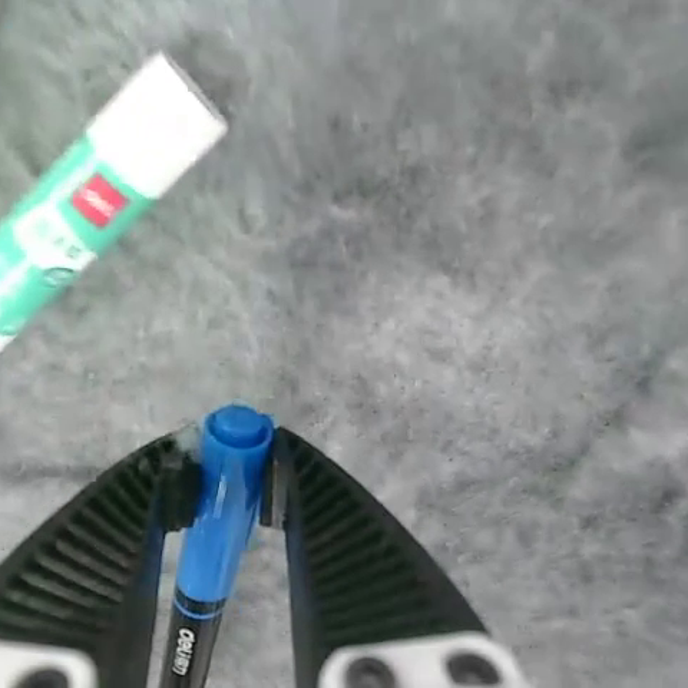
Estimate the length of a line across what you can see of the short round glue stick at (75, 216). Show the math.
Physical size ~ 2.0 cm
Opposite edges: (39, 179), (106, 248)
Size in the image = sqrt((106 - 39)**2 + (248 - 179)**2) = 96 px
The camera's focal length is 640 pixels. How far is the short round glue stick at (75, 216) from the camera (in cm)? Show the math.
Depth = focal length * physical size / size in the image = 640 * 2.0 / 96 = 13.3 cm
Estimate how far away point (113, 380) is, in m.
0.174
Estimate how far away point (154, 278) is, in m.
0.163
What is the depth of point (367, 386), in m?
0.172
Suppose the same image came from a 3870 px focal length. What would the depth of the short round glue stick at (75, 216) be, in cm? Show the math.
Depth = focal length * physical size / size in the image = 3870 * 2.0 / 96 = 80.6 cm
